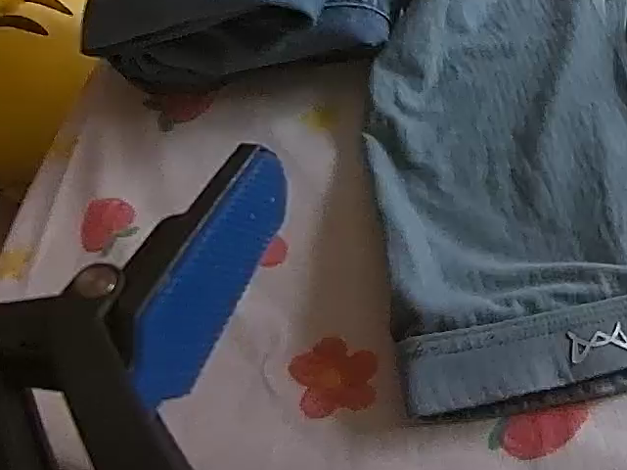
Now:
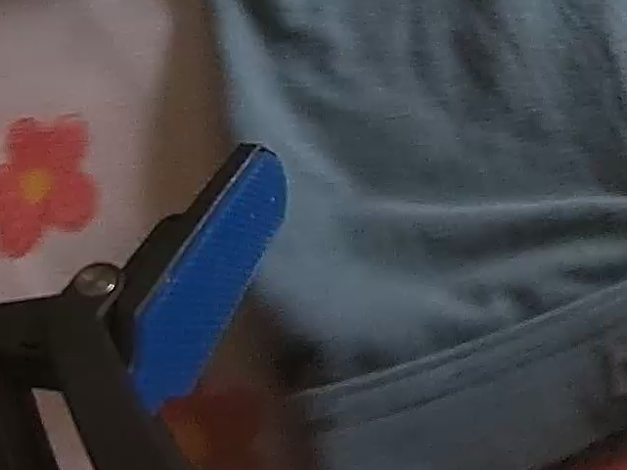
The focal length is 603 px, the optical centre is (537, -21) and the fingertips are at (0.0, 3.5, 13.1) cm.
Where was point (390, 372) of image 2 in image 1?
[453, 332]
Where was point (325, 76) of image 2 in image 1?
[434, 191]
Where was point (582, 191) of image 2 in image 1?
[574, 259]
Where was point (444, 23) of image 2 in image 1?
[506, 165]
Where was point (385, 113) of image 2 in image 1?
[468, 213]
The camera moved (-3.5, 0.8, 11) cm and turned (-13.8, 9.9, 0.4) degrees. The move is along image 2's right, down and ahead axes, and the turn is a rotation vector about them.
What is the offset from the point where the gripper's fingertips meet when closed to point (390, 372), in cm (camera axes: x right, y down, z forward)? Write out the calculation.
Match in image 1: (453, 332)
Lens distortion: too large to triangulate
Depth by eye ≈ 8.8 cm
Right of the camera ≈ -2.6 cm
Down from the camera ≈ 6.9 cm
Offset = (right, down, depth) - fingertips = (-2.6, 6.9, 8.8) - (0.0, 3.5, 13.1) = (-2.6, 3.4, -4.3) cm
Would the fingertips close on that exact spot? no
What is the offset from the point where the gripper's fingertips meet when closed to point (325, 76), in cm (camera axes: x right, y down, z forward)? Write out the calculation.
Match in image 1: (434, 191)
Lens distortion: too large to triangulate
Depth by eye ≈ 14.6 cm
Right of the camera ≈ -5.4 cm
Down from the camera ≈ 2.5 cm
Offset = (right, down, depth) - fingertips = (-5.4, 2.5, 14.6) - (0.0, 3.5, 13.1) = (-5.4, -1.0, 1.5) cm
Would the fingertips close on that exact spot? no
